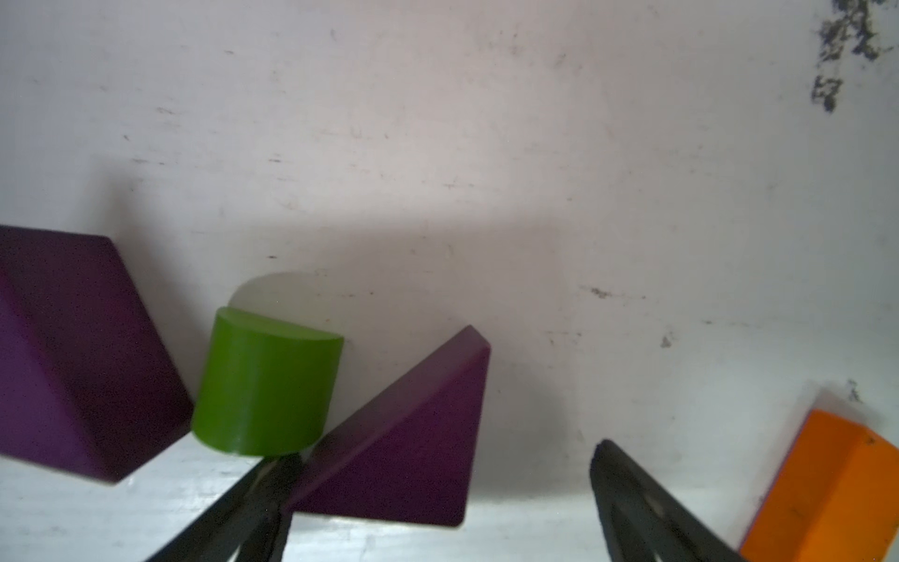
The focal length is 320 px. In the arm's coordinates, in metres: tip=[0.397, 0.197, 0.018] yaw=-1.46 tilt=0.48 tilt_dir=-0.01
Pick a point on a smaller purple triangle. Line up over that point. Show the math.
Smaller purple triangle: at (414, 438)
Spot straight below the gripper: (448, 458)
Gap right in the picture ≈ -0.009 m
Gap up in the picture ≈ 0.015 m
Picture right, in the arm's axes = (cos(yaw), sin(yaw)) = (cos(-1.46), sin(-1.46)) = (0.111, -0.994)
Picture up, in the arm's axes = (-sin(yaw), cos(yaw)) = (0.994, 0.111)
Move = gap right × picture right + gap up × picture up = -0.009 × (0.111, -0.994) + 0.015 × (0.994, 0.111) = (0.014, 0.011) m
Target = tip + move = (0.397, 0.197) + (0.014, 0.011) = (0.411, 0.208) m
Distance to move = √(0.014² + 0.011²) = 0.018 m
Lined up before the move (within 0.02 m)? 0.018 < 0.02, so yes
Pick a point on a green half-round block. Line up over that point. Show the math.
Green half-round block: at (264, 385)
Spot straight below the gripper: (448, 458)
Gap right in the picture ≈ -0.048 m
Gap up in the picture ≈ 0.024 m
Picture right, in the arm's axes = (cos(yaw), sin(yaw)) = (cos(-1.46), sin(-1.46)) = (0.111, -0.994)
Picture up, in the arm's axes = (-sin(yaw), cos(yaw)) = (0.994, 0.111)
Move = gap right × picture right + gap up × picture up = -0.048 × (0.111, -0.994) + 0.024 × (0.994, 0.111) = (0.019, 0.050) m
Target = tip + move = (0.397, 0.197) + (0.019, 0.050) = (0.416, 0.247) m
Distance to move = √(0.019² + 0.050²) = 0.053 m
Lined up before the move (within 0.02 m)? 0.053 ≥ 0.02, so no
